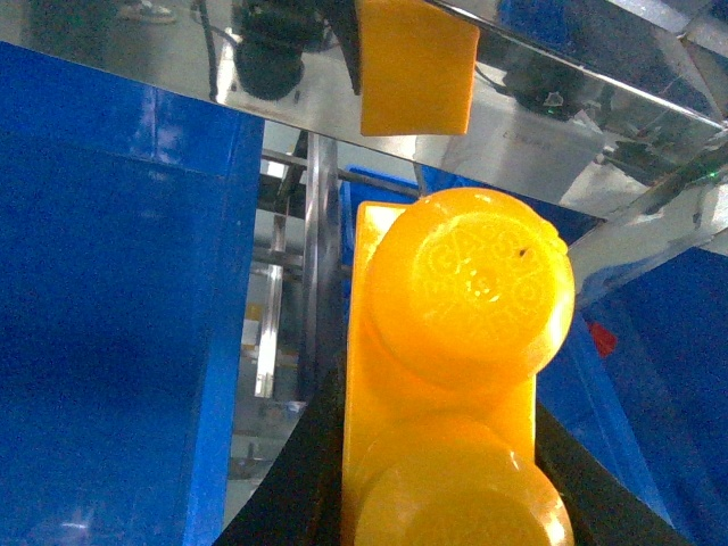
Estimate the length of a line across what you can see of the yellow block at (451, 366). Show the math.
True span ≈ 2.8 cm
Edges: (347, 366), (542, 367)
Span in the image = √((542 - 347)² + (367 - 366)²) = 195 px
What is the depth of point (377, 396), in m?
0.069
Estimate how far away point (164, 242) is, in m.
0.474
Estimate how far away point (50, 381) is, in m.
0.365
